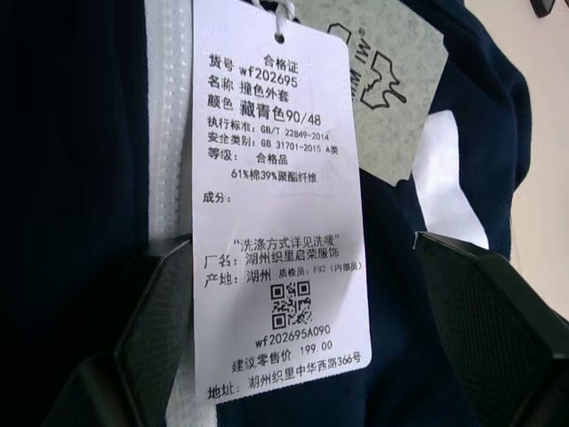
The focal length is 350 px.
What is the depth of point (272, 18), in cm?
10.5
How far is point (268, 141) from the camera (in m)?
0.100
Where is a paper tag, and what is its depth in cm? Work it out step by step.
Position in the image: (281, 320)
Edges: (275, 21), (284, 386)
Size in pixels = √((284 - 275)² + (386 - 21)²) = 365 px
Actual size ≈ 10.5 cm
Distance = focal length × actual size / size in pixels = 350 × 10.5 / 365 = 10.1 cm
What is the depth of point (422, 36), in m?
0.146
